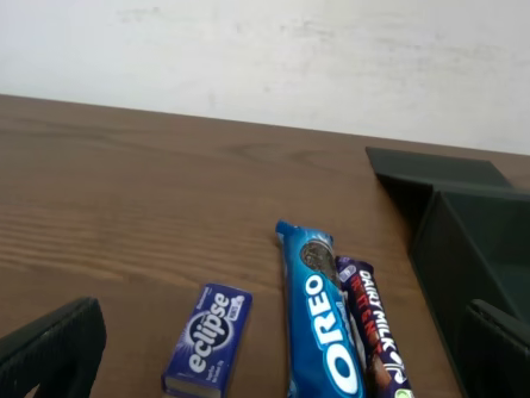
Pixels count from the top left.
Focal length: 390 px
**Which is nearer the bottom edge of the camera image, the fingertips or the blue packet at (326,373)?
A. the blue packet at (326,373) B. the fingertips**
A

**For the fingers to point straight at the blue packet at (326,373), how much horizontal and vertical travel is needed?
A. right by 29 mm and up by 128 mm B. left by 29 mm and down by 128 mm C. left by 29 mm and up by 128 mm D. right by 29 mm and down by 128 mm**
D

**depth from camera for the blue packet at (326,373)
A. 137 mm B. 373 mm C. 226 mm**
C

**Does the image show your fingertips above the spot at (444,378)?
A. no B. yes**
B

